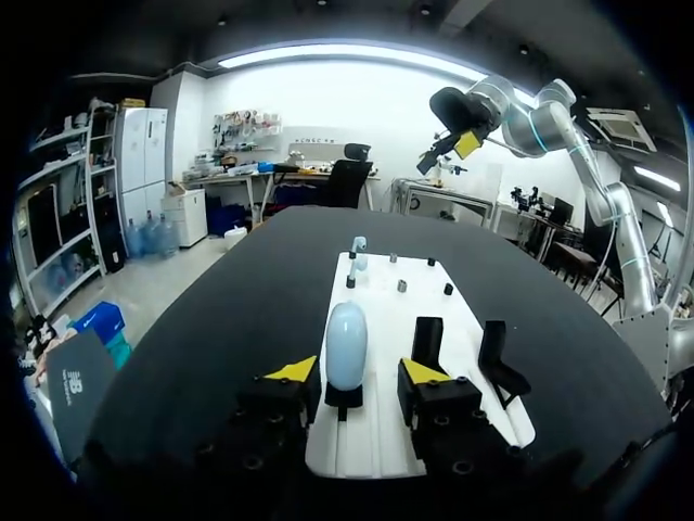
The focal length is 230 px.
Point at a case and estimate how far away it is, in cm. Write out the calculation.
Location: (345, 343)
Opposite edges: (325, 346), (367, 346)
Size in the image = 367 - 325 = 42 px
Actual size: about 2.2 cm
Depth = focal length * actual size / size in the image = 230 * 2.2 / 42 = 12.0 cm
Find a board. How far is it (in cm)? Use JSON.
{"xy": [380, 294], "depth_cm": 25.5}
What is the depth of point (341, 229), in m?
0.483
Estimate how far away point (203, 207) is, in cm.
217.7
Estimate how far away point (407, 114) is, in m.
2.437
